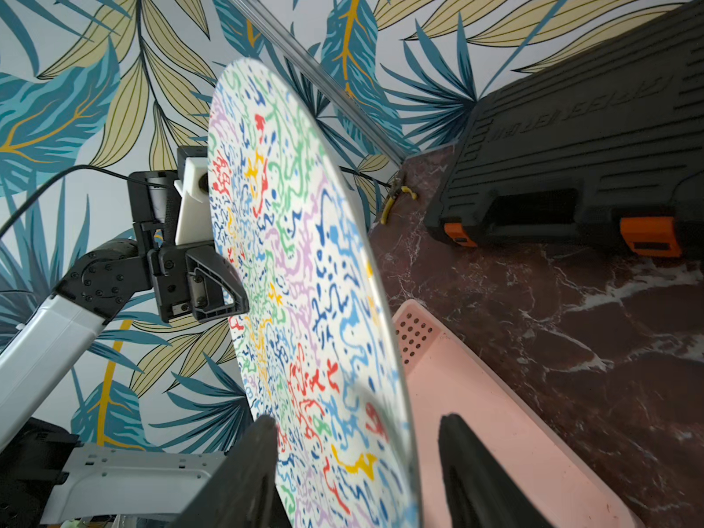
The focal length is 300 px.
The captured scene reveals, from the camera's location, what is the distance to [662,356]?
0.265 m

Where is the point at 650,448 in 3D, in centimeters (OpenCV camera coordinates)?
(25.0, 14.4, 24.7)

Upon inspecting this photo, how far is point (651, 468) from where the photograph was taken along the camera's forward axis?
241 millimetres

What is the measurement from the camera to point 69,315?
1.008ft

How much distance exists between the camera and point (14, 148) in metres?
0.530

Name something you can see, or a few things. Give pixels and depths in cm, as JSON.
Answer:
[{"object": "black case", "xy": [604, 137], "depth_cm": 32.1}, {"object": "pink basket", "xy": [489, 410], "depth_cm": 35.4}]

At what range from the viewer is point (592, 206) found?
0.973 feet

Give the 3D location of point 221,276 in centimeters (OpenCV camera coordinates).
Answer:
(-10.6, 0.9, 24.3)

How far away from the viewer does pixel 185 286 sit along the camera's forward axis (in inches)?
11.02

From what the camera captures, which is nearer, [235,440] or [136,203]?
[136,203]

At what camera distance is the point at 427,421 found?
0.410m

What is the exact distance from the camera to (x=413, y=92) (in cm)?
67.2

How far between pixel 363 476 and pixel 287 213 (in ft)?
0.329

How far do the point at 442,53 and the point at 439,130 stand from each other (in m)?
0.198

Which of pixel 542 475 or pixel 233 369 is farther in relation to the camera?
pixel 233 369

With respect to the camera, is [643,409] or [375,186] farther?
[375,186]

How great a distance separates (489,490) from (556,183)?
1.226ft

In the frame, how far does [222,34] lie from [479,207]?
67.4 centimetres
